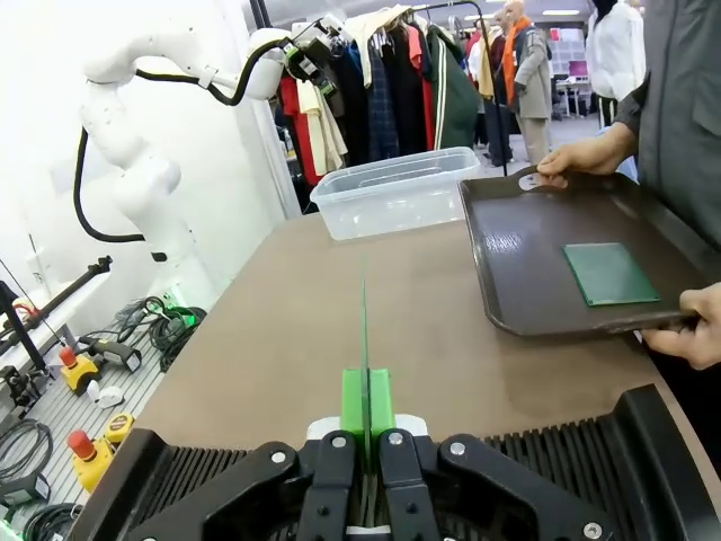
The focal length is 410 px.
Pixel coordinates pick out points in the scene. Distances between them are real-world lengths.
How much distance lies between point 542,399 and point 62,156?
269.2cm

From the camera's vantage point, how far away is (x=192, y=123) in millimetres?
1797

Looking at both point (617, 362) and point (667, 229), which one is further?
point (667, 229)

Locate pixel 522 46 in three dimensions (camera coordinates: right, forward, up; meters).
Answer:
(1.220, 2.561, 1.784)

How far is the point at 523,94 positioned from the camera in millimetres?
2697

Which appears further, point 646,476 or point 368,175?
point 368,175

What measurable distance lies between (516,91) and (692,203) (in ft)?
9.400

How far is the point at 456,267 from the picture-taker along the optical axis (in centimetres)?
59.7

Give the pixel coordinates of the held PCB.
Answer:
(364, 334)

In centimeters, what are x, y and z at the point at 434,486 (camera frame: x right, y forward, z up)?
(2.2, 11.1, -6.2)

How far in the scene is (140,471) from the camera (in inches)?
12.31

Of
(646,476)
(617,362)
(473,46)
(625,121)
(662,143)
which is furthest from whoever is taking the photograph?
(473,46)

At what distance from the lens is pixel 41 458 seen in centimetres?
56.2

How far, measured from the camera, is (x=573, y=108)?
623.6 centimetres

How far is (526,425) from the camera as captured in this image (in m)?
0.316

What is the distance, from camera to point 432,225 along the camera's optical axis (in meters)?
0.758

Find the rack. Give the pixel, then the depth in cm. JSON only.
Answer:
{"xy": [493, 90], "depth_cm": 301.4}

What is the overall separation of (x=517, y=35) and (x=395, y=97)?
1.706 m

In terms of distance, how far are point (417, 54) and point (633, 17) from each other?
4.063 ft
